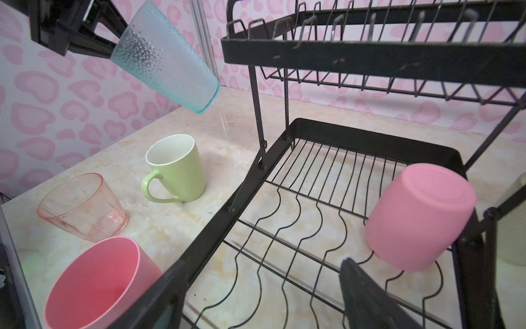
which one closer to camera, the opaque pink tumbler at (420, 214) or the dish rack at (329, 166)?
the opaque pink tumbler
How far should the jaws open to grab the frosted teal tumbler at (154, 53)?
2.7 in
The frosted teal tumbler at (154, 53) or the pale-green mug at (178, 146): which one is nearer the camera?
the frosted teal tumbler
